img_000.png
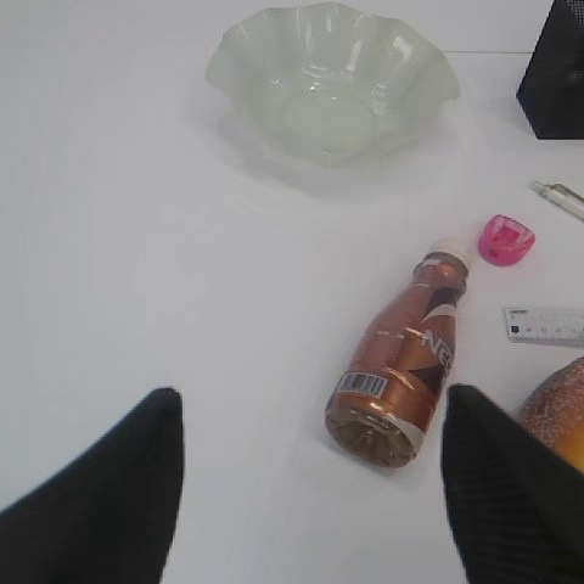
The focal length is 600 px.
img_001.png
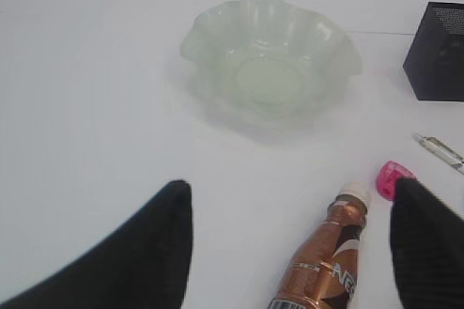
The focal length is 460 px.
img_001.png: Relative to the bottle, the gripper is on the left.
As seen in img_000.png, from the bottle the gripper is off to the left.
